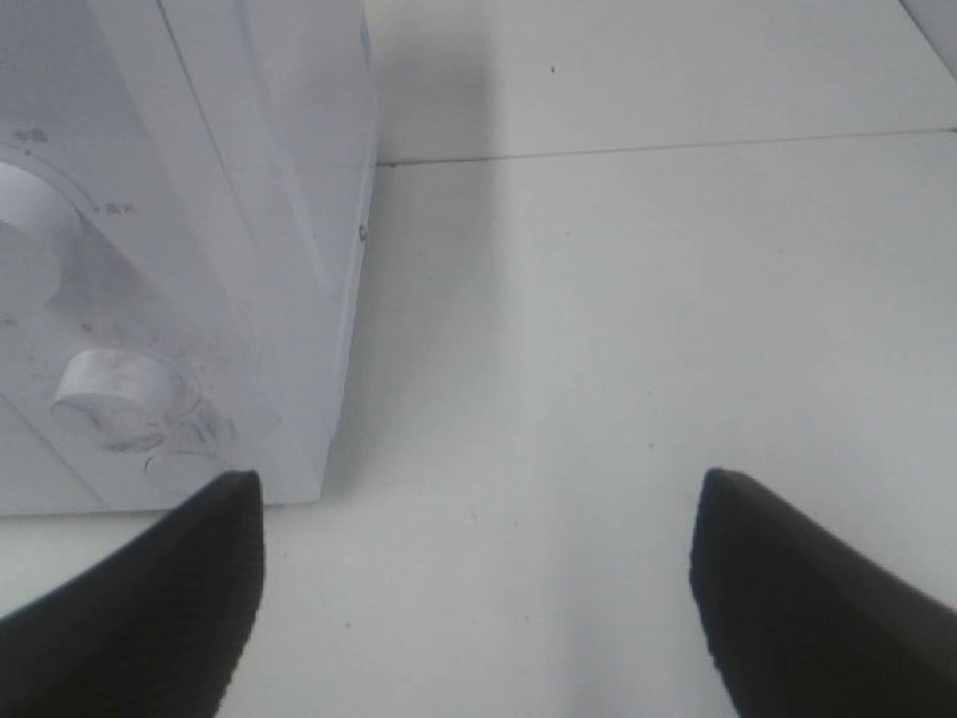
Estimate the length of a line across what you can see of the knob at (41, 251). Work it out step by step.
Real span ≈ 3.2 cm
Endpoints: (41, 180), (41, 302)
Span in the image = 302 - 180 = 122 px
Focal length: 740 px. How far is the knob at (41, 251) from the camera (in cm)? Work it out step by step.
Distance from the camera = focal length * real span / span in the image = 740 * 3.2 / 122 = 19.4 cm
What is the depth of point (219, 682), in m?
0.103
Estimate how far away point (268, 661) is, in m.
0.303
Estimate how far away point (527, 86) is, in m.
0.551
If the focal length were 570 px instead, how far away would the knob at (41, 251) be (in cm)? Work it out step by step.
Distance from the camera = focal length * real span / span in the image = 570 * 3.2 / 122 = 15.0 cm
